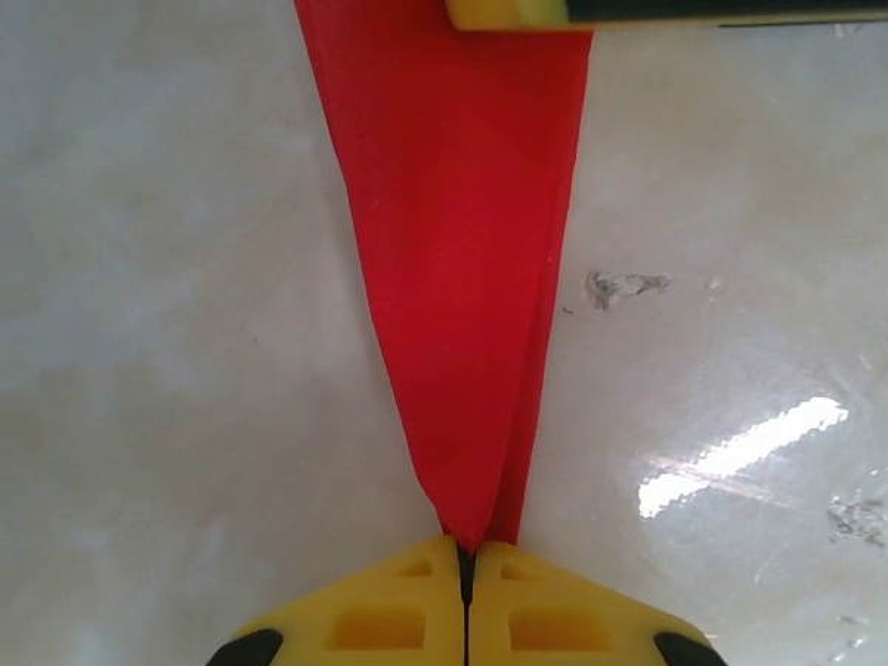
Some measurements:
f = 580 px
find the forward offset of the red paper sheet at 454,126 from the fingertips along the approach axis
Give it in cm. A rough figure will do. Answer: Approximately 2 centimeters.
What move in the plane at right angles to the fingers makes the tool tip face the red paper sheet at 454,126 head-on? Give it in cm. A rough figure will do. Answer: Left by 0 centimeters / up by 7 centimeters.
